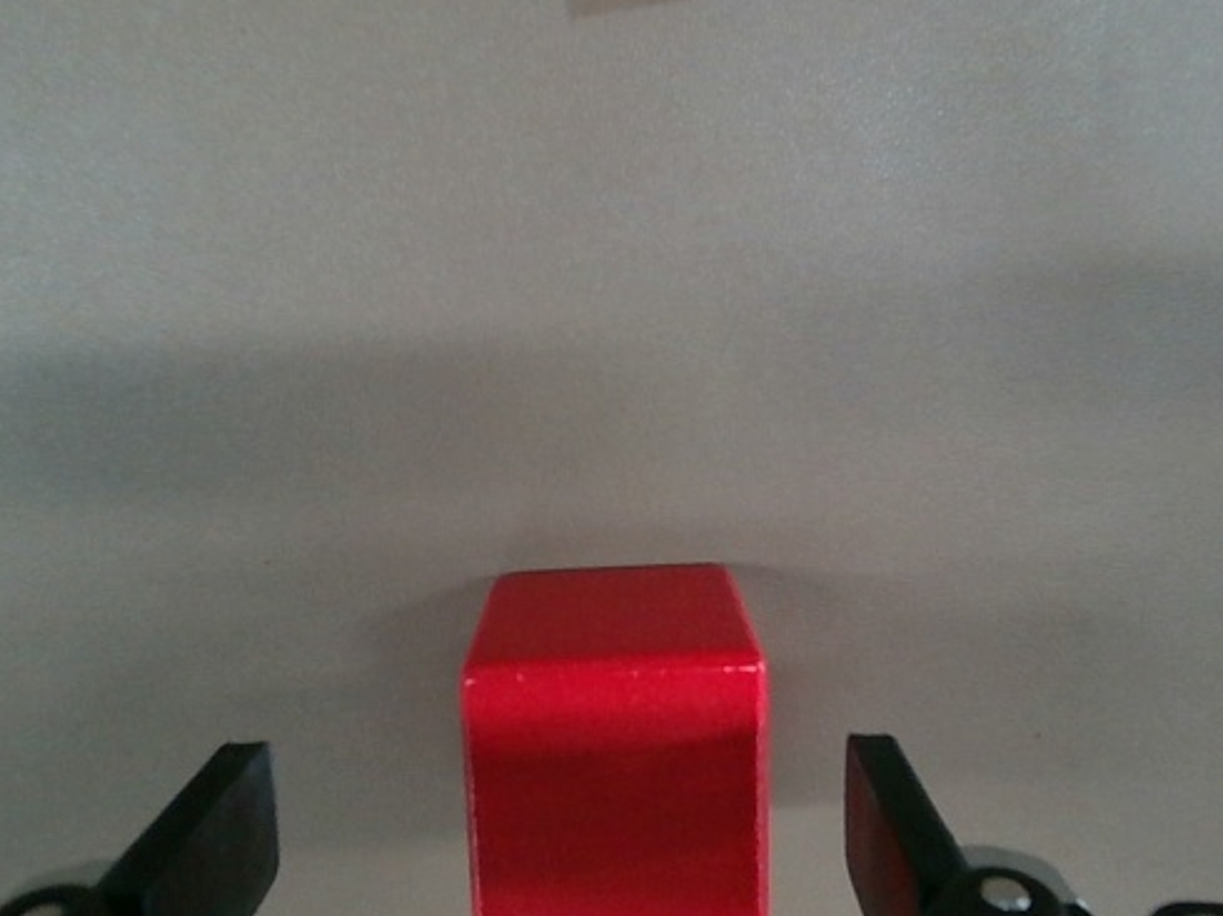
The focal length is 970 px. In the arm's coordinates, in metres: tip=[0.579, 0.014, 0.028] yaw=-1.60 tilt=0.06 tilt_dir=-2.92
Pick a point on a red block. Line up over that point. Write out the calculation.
Red block: pixel (615, 682)
Where the gripper would land: (566, 758)
Error right in the picture ≈ 0.008 m
Error up in the picture ≈ 0.017 m
Picture right, in the arm's axes = (cos(yaw), sin(yaw)) = (cos(-1.60), sin(-1.60)) = (-0.029, -1.000)
Picture up, in the arm's axes = (-sin(yaw), cos(yaw)) = (1.000, -0.029)
Move = error right · picture right + error up · picture up = 0.008 · (-0.029, -1.000) + 0.017 · (1.000, -0.029) = (0.017, -0.008) m
New position = tip + move = (0.579, 0.014) + (0.017, -0.008) = (0.596, 0.006) m
Length of the move = √(0.017² + (-0.008)²) = 0.019 m
Lined up before the move (within 0.02 m)? 0.019 < 0.02, so yes
